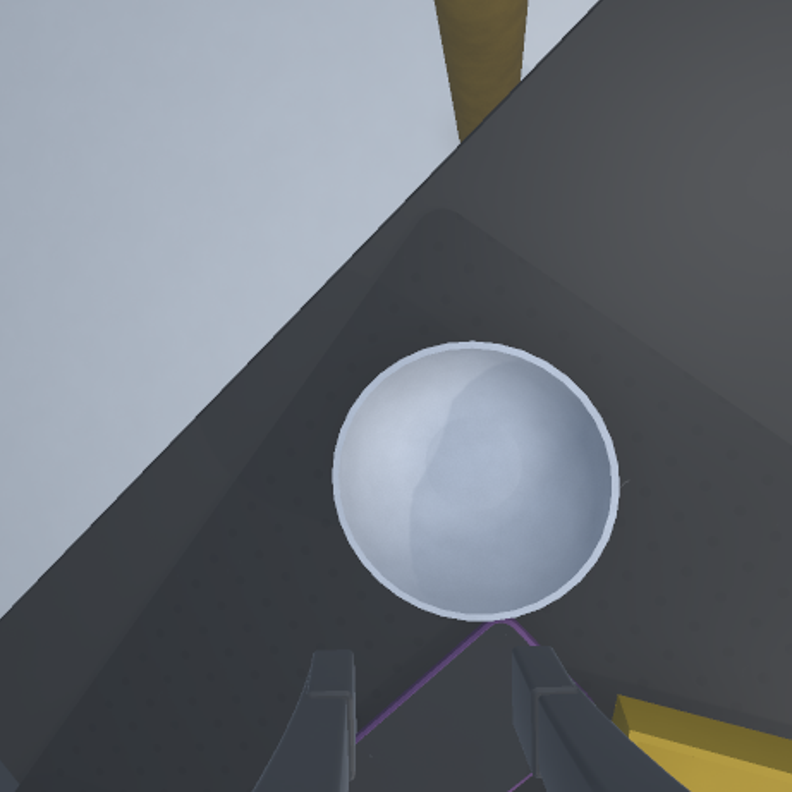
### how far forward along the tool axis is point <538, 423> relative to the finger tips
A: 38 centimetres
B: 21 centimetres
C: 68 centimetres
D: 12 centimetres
B

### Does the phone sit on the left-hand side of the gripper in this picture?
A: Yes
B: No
B

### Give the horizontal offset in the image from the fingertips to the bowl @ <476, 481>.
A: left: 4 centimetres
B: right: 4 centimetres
B

